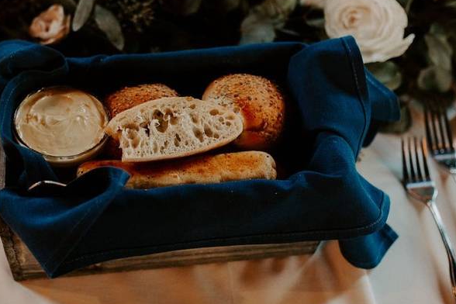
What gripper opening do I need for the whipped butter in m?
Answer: Roughly 0.076 m.
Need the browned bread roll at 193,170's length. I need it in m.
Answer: Roughly 0.157 m.
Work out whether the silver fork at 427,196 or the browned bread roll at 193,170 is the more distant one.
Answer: The silver fork.
